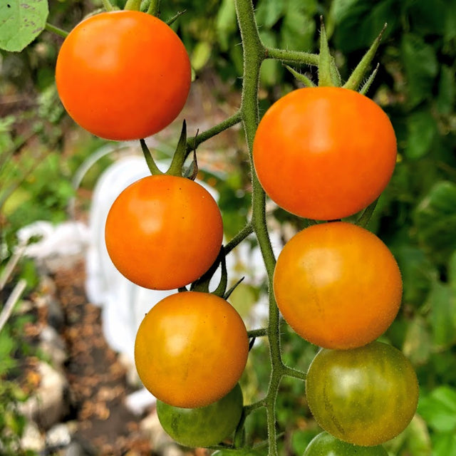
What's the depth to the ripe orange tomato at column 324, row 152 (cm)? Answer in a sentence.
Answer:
The z-distance from the camera to the ripe orange tomato at column 324, row 152 is 17.5 centimetres.
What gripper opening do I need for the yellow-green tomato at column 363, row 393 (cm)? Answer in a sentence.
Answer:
The width across the yellow-green tomato at column 363, row 393 works out to 2.7 centimetres.
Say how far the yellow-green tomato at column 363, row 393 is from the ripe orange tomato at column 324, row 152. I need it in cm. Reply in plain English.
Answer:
Straight-line distance, the yellow-green tomato at column 363, row 393 to the ripe orange tomato at column 324, row 152: 6.3 centimetres.
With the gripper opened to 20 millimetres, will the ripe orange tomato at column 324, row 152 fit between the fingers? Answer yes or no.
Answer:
no
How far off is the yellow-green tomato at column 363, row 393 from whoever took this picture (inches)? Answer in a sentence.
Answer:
The z-distance from the camera to the yellow-green tomato at column 363, row 393 is 7.9 inches.
